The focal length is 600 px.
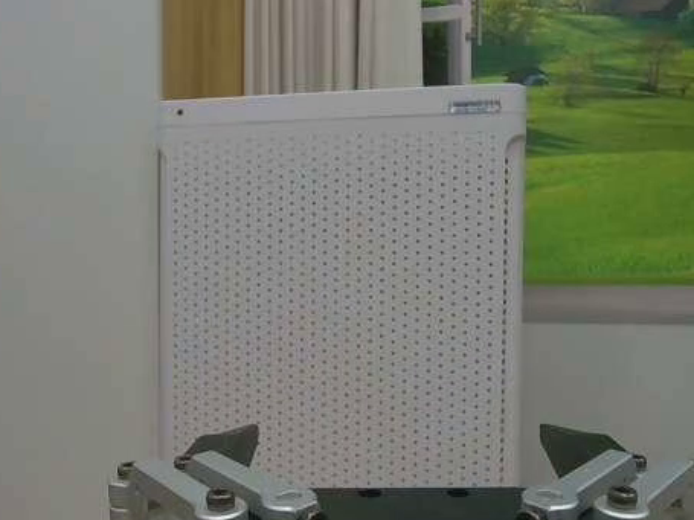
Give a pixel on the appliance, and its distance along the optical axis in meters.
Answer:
[337,290], 0.873 meters

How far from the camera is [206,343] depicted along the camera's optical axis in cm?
91.4

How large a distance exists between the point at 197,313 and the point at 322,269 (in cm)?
20.8

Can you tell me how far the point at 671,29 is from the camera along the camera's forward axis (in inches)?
49.95

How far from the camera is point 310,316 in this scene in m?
0.881

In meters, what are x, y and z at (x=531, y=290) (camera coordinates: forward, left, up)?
(1.312, -0.409, -0.069)

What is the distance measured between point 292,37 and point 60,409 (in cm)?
86.3

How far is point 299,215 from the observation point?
2.917 ft

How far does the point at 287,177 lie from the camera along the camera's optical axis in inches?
35.25

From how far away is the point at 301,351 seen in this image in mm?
883

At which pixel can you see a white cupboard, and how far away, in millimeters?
[16,290], 1047 millimeters

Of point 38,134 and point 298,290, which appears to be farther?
point 38,134

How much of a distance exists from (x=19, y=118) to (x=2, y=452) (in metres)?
0.581

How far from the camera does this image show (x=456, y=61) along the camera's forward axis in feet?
4.515

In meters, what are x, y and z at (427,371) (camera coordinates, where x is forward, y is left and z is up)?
(0.841, -0.115, -0.159)

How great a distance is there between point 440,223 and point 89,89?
62.5 centimetres

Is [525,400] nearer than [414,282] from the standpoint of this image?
No

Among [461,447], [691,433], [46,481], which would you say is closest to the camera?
[461,447]

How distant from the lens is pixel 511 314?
0.831 meters
